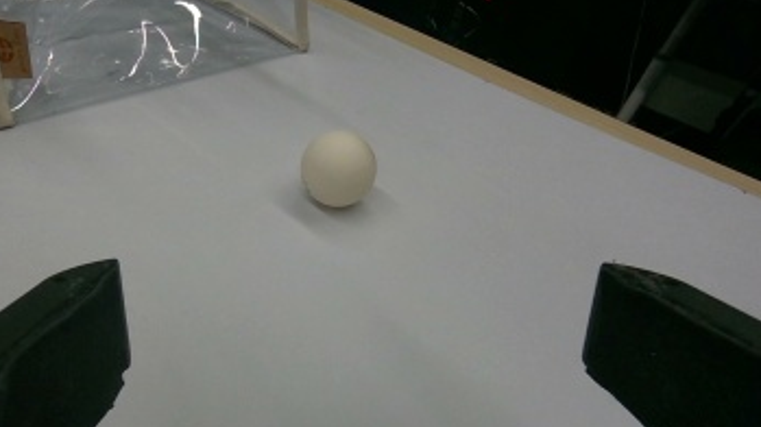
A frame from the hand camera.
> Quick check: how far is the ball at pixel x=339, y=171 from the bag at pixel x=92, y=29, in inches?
~11.3 in.
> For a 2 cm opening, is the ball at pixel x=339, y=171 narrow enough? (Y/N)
N.
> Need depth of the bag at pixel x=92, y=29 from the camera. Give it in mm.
~390 mm.
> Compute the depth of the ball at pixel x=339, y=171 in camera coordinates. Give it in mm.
~235 mm.
